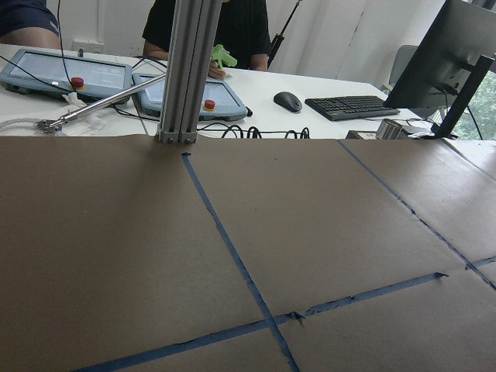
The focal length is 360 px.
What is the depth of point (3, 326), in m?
0.33
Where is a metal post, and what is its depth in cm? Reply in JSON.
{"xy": [197, 15], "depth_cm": 53.3}
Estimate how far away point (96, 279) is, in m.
0.40
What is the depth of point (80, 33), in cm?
215.6
